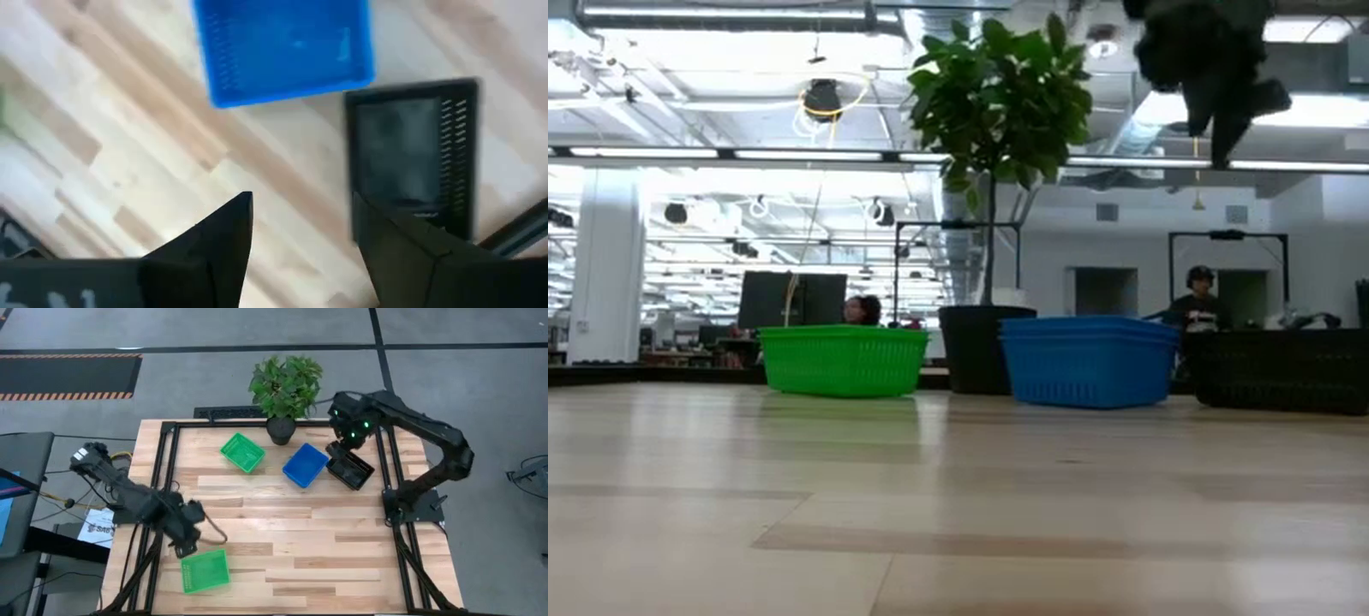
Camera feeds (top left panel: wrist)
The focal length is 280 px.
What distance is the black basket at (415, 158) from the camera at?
around 11.4 in

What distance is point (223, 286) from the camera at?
around 2.6 in

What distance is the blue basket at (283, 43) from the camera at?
around 12.3 in

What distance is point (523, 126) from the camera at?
around 11.3 in

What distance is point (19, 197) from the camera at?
around 18.0 in

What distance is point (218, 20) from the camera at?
around 11.3 in

